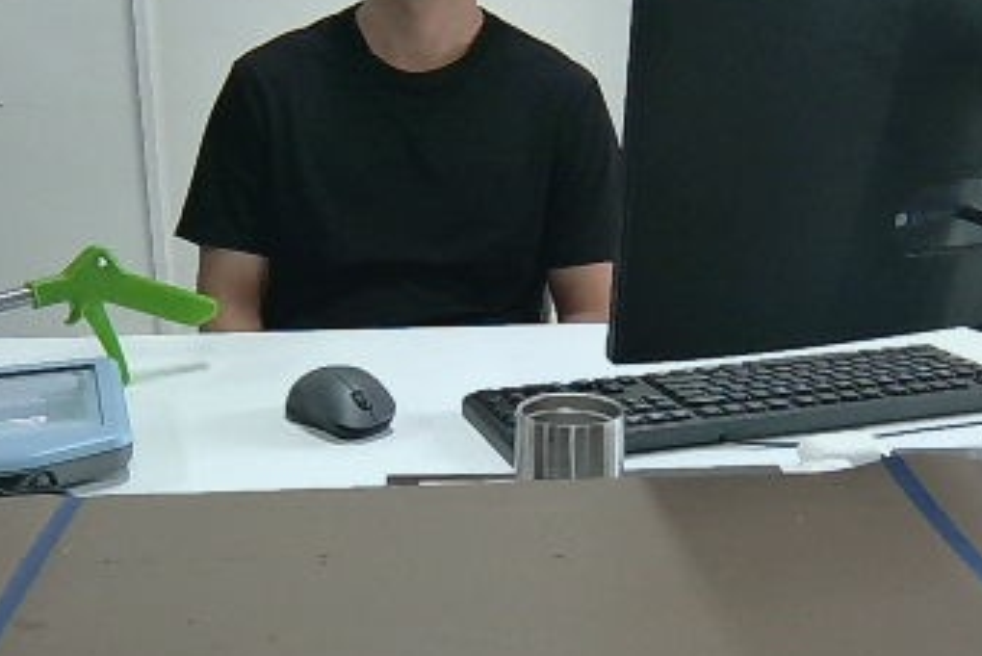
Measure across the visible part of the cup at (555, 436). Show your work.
Physical size ~ 5.6 cm
Edge pixels: (515, 436), (622, 436)
Size in the image = 622 - 515 = 107 px
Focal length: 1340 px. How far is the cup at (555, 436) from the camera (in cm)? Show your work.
Depth = focal length * physical size / size in the image = 1340 * 5.6 / 107 = 70.1 cm
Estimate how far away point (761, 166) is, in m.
0.711
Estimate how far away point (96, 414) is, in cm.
98.6
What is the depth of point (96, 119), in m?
2.440
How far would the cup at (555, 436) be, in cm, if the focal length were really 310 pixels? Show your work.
Depth = focal length * physical size / size in the image = 310 * 5.6 / 107 = 16.2 cm
